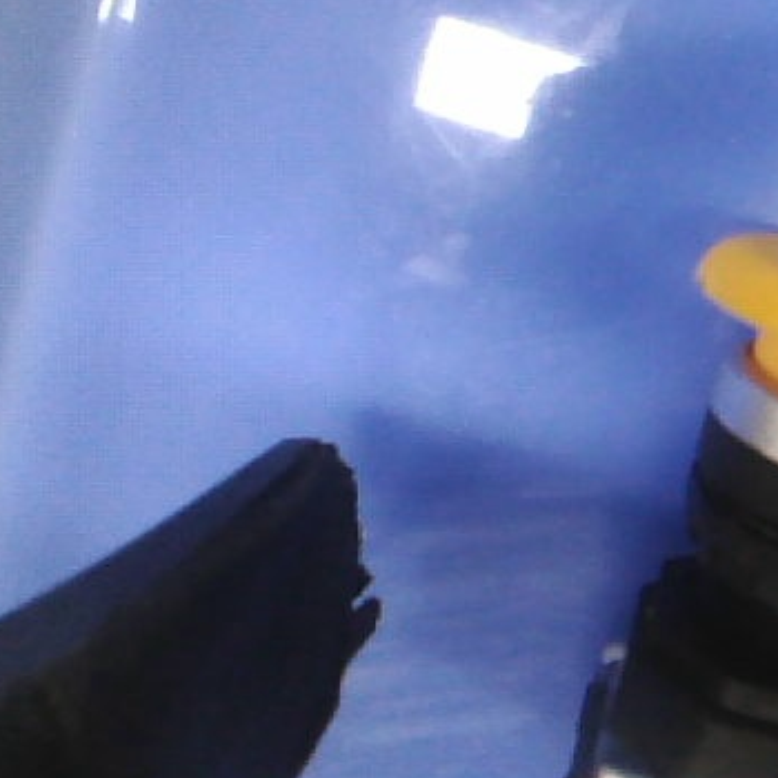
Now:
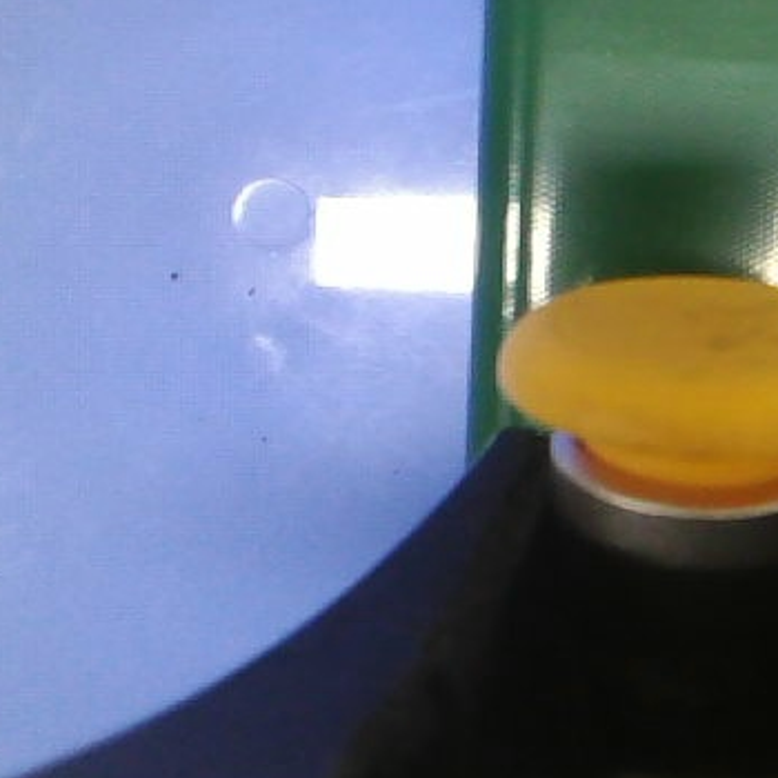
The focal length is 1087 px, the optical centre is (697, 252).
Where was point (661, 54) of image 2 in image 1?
out of view
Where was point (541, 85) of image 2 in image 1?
out of view
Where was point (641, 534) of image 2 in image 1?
moved
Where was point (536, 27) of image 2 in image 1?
out of view
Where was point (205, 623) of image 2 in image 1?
out of view
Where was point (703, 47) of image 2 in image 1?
out of view
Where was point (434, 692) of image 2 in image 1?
on the gripper
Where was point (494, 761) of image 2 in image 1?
on the gripper
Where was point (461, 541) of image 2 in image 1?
on the gripper
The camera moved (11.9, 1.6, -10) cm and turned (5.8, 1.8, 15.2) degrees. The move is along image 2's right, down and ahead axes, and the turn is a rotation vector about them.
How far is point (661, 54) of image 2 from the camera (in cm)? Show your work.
In image 1: out of view, so can't triangulate
Depth ≈ 16.7 cm
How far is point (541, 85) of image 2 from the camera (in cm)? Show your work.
In image 1: out of view, so can't triangulate
Depth ≈ 16.6 cm
